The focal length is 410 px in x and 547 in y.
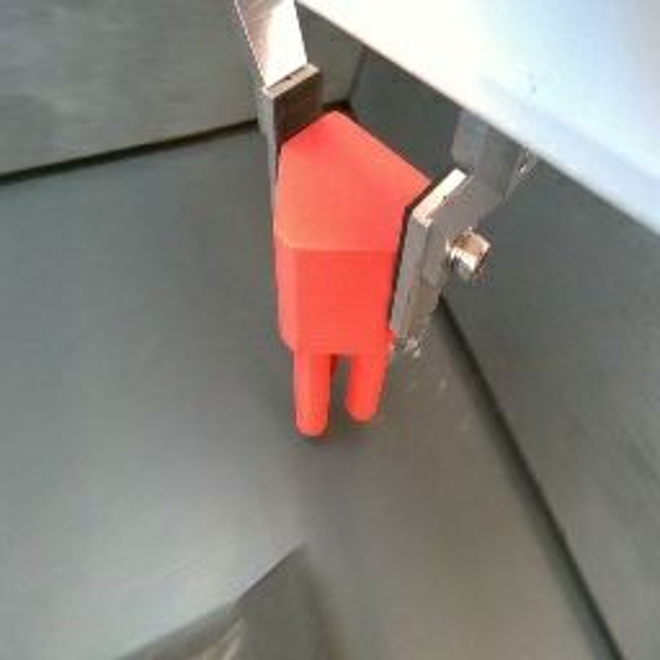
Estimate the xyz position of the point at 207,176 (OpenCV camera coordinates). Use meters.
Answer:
(-0.084, -0.086, 0.297)

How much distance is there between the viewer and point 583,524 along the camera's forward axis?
0.183m

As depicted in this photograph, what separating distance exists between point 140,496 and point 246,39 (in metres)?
0.160

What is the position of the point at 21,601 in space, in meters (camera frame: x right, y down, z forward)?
(-0.130, 0.088, 0.174)

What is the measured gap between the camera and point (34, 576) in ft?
0.585

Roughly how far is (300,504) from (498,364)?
0.390 feet

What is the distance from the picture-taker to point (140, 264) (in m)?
0.258

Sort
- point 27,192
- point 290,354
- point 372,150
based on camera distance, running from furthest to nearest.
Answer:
point 27,192
point 290,354
point 372,150

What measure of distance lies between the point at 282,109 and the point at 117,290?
6.37 inches

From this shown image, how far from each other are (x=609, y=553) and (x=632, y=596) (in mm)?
14

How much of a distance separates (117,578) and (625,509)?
0.740ft

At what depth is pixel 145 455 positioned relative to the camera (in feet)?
0.672

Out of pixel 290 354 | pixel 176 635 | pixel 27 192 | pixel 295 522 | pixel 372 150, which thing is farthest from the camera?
pixel 27 192

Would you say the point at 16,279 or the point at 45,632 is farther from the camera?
the point at 16,279

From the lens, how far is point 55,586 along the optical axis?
0.177 metres

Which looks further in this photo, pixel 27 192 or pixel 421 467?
pixel 27 192

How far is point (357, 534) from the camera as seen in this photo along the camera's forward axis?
193mm

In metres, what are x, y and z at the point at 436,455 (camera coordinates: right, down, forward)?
(0.061, 0.048, 0.213)

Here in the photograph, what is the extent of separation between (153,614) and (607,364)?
22.2 cm

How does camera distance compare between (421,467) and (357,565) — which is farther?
(421,467)

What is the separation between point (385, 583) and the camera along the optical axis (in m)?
0.184

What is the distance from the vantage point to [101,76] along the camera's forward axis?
28.3 centimetres

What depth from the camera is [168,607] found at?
0.576ft
